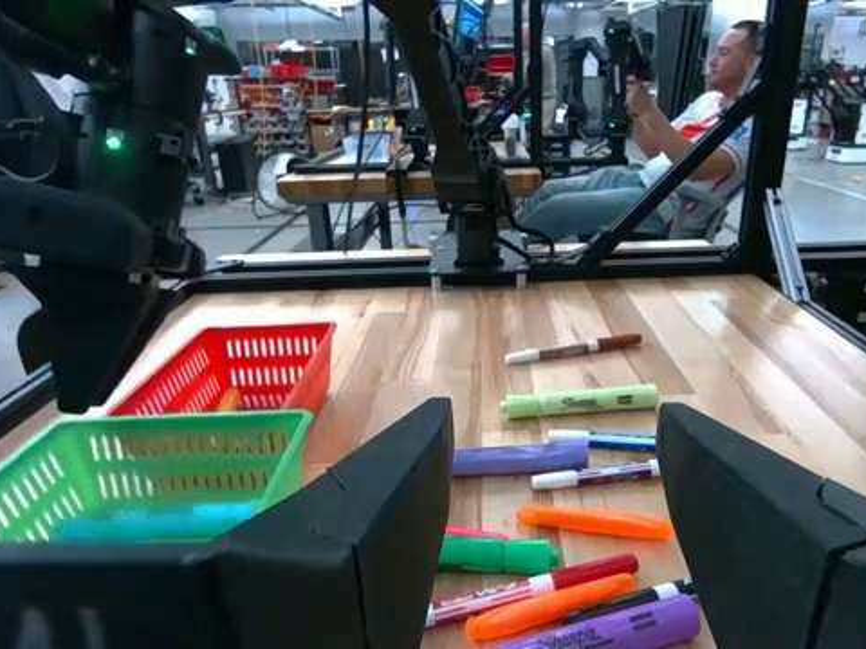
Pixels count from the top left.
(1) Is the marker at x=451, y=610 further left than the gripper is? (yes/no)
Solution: yes
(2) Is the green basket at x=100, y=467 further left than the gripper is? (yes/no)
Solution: yes
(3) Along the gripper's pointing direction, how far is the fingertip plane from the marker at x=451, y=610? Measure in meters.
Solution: 0.121m
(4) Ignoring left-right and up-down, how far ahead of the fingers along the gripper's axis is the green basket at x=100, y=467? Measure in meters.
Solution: 0.206m
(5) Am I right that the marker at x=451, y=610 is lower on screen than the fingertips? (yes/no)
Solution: yes
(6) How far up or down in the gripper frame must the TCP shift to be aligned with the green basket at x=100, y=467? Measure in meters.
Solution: 0.144m down
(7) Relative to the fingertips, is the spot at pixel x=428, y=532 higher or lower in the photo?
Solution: lower
